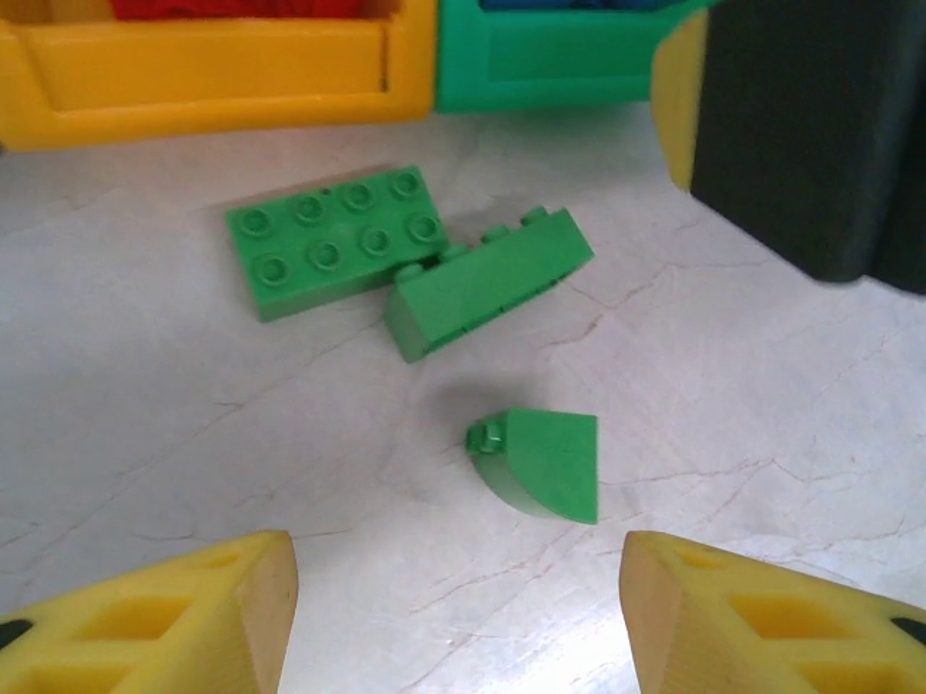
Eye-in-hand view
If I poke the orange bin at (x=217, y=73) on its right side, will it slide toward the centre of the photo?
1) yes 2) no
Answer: 2
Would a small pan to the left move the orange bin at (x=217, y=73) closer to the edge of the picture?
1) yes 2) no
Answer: 2
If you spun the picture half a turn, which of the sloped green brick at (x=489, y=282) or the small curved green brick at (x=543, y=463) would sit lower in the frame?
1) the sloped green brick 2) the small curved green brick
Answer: 1
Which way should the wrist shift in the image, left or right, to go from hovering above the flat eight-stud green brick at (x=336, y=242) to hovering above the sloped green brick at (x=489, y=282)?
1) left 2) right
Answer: 2
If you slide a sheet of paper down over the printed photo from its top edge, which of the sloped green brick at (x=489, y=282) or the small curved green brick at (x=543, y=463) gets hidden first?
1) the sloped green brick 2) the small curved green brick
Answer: 1
